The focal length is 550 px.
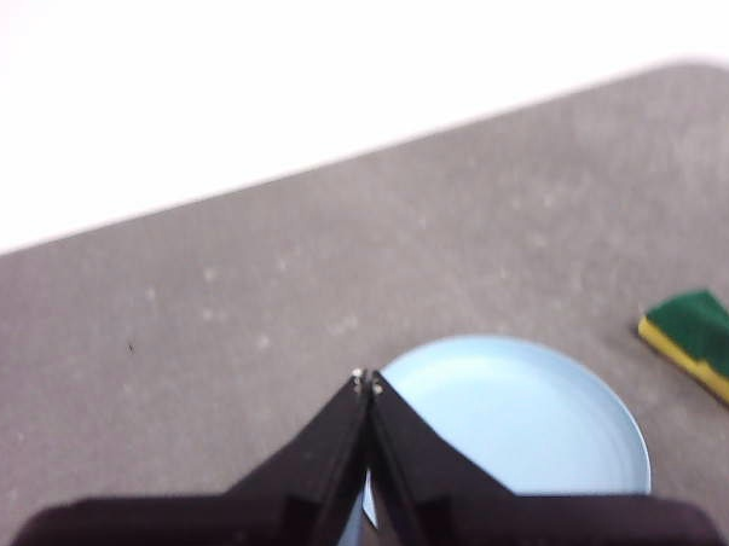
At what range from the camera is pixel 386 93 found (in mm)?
830

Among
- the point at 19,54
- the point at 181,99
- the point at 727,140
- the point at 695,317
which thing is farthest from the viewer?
the point at 727,140

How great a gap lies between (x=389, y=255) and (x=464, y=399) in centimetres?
23.1

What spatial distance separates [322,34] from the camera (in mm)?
747

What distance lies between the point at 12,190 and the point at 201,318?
0.325m

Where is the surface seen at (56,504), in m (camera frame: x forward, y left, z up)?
(0.400, 0.224, -0.169)

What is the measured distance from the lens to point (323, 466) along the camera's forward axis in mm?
86

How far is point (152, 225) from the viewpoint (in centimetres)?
73.6

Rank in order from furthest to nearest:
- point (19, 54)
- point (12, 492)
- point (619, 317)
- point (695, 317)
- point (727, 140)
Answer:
point (727, 140), point (19, 54), point (619, 317), point (695, 317), point (12, 492)

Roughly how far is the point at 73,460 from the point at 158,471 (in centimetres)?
7.4

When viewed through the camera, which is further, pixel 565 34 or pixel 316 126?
pixel 565 34

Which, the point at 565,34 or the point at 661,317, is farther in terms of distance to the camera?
the point at 565,34

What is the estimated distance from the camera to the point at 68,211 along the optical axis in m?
0.720

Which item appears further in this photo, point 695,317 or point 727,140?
point 727,140

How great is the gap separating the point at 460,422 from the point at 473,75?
63.8cm

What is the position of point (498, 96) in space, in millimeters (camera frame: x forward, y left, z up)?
(920, -224, 295)

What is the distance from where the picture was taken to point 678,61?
105.7 centimetres

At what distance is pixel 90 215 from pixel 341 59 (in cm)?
40.2

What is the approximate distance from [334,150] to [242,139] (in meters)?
0.142

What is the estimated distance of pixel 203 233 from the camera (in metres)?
0.705

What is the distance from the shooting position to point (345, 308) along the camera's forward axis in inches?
21.82

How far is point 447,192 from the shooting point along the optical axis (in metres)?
0.731

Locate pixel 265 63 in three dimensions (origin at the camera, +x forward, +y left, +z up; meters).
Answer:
(0.734, 0.131, 0.278)
